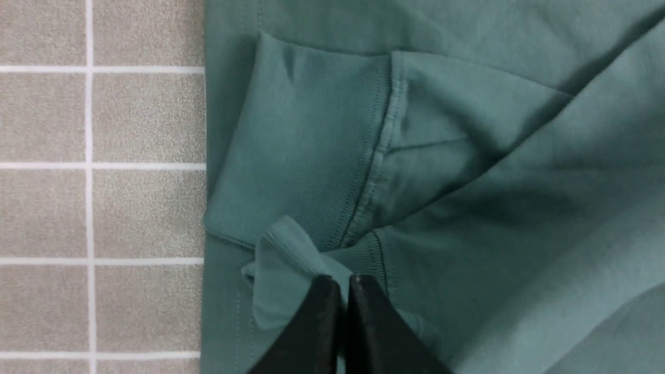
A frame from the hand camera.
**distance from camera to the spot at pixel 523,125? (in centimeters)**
19.3 cm.

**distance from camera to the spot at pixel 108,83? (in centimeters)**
19.0 cm.

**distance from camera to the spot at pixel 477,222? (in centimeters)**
19.7 cm.

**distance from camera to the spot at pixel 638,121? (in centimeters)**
19.3 cm.

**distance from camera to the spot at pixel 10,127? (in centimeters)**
18.9 cm.

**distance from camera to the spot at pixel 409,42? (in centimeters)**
18.9 cm.

